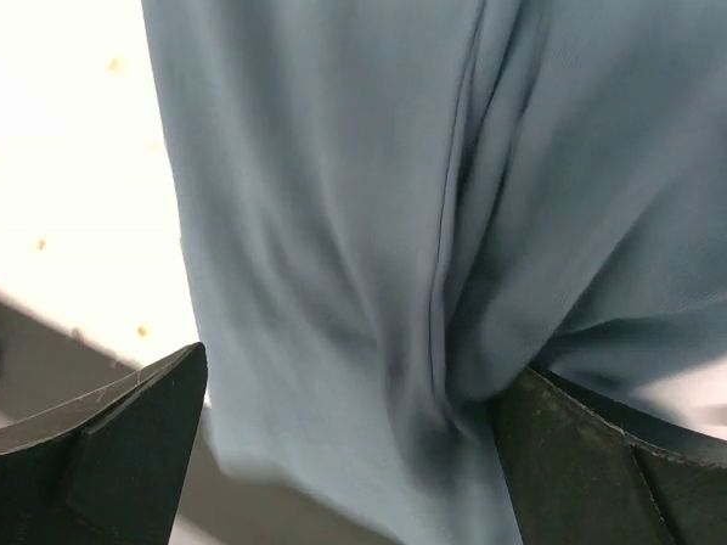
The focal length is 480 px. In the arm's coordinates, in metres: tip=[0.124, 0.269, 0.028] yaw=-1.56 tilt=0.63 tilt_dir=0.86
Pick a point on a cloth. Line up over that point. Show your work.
Cloth: pixel (439, 195)
Where the gripper would land: (344, 355)
Gap right in the picture ≈ 0.026 m
Gap up in the picture ≈ 0.054 m
Picture right, in the arm's axes = (cos(yaw), sin(yaw)) = (cos(-1.56), sin(-1.56)) = (0.011, -1.000)
Picture up, in the arm's axes = (-sin(yaw), cos(yaw)) = (1.000, 0.011)
Move = gap right * picture right + gap up * picture up = 0.026 * (0.011, -1.000) + 0.054 * (1.000, 0.011) = (0.054, -0.025) m
Target = tip + move = (0.124, 0.269) + (0.054, -0.025) = (0.178, 0.244) m
Length of the move = sqrt(0.054^2 + (-0.025)^2) = 0.060 m
Lined up already (within 0.02 m)? 0.060 >= 0.02, so no
